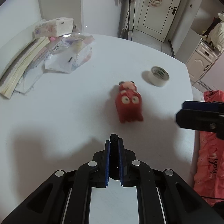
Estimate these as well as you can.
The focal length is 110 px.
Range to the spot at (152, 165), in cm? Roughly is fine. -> 14 cm
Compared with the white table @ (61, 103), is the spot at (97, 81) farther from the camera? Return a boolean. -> true
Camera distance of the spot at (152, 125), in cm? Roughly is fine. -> 17 cm
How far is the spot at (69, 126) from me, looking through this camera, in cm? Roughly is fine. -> 16 cm
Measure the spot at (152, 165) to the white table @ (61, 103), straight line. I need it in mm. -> 185 mm
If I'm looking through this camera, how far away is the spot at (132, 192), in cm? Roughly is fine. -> 12 cm
